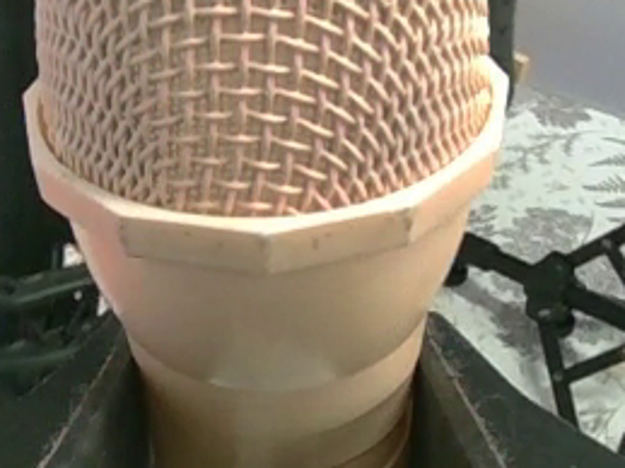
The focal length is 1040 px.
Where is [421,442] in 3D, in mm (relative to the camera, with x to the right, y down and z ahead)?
(13, 24, 123)

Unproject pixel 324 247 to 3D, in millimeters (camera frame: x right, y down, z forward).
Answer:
(1, 1, 91)

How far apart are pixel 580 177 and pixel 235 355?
27.24 inches

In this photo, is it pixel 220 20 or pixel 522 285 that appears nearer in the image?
pixel 220 20

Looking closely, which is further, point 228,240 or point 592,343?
point 592,343

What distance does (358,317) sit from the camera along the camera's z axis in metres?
0.101

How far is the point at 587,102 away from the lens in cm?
88.5

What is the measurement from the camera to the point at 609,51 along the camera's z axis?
87.8 centimetres

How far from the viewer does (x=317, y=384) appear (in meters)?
0.108

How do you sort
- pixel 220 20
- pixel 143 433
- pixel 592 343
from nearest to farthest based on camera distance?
pixel 220 20 → pixel 143 433 → pixel 592 343

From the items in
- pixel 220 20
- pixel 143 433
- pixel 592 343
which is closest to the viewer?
pixel 220 20

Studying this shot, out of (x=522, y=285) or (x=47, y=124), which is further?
(x=522, y=285)

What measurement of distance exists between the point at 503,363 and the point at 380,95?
53.4 centimetres

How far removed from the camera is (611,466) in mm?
88

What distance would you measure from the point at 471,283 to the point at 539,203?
10.6cm

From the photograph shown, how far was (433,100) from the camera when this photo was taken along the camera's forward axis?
9.4 centimetres

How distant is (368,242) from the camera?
3.65 inches

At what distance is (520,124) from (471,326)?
0.241 m

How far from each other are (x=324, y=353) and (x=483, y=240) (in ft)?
1.979

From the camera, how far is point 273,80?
0.087m

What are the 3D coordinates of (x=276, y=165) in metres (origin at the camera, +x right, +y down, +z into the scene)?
(-0.003, -0.006, 0.089)

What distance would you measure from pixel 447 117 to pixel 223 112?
2.2 centimetres

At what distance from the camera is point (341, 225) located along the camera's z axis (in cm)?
9.0
